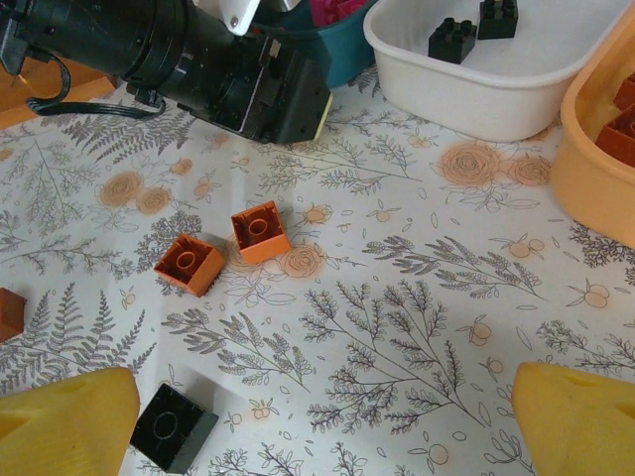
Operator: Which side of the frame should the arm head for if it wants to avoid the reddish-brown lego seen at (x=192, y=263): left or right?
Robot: right
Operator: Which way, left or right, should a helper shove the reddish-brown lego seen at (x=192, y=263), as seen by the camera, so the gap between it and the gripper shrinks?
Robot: right
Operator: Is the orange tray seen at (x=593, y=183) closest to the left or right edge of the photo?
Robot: right
